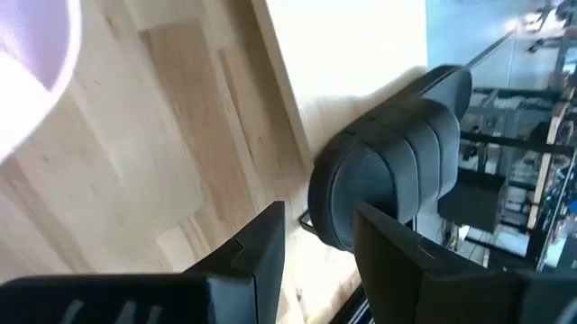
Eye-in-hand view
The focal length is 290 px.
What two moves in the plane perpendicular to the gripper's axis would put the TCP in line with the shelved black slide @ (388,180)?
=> right 2.3 in / down 1.3 in
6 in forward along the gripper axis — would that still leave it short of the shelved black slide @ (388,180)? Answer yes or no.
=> no
